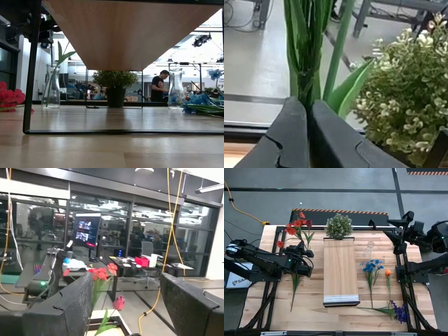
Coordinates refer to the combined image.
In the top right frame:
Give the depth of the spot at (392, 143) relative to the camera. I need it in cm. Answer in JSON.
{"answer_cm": 30.0}
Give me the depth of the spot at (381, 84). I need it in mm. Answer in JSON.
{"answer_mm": 326}
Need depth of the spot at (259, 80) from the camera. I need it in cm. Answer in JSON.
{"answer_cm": 209.2}
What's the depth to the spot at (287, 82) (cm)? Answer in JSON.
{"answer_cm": 218.8}
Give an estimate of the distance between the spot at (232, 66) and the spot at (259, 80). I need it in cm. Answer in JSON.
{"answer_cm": 25.0}
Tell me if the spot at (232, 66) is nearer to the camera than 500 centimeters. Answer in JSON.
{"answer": true}
